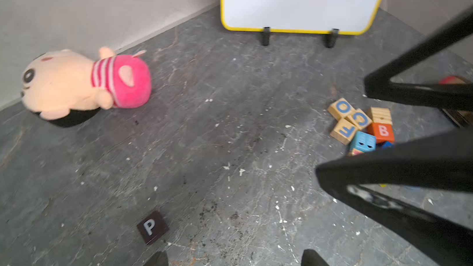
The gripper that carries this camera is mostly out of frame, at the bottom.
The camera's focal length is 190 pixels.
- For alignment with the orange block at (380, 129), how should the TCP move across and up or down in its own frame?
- 0.236 meters right; 0.022 meters down.
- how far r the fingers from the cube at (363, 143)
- 0.293 meters.
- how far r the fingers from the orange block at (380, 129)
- 0.333 meters.
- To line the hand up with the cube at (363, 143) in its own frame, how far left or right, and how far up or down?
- 0.199 meters right; 0.034 meters down.
